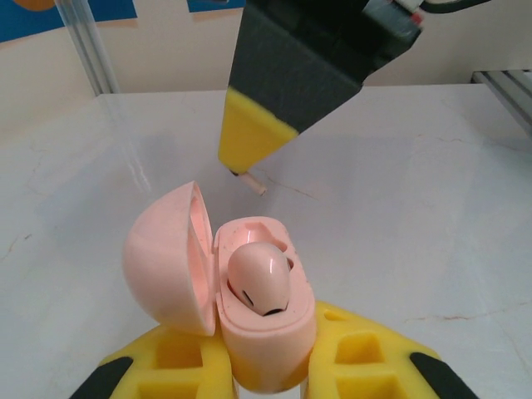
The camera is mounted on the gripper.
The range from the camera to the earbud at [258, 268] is seven centimetres.
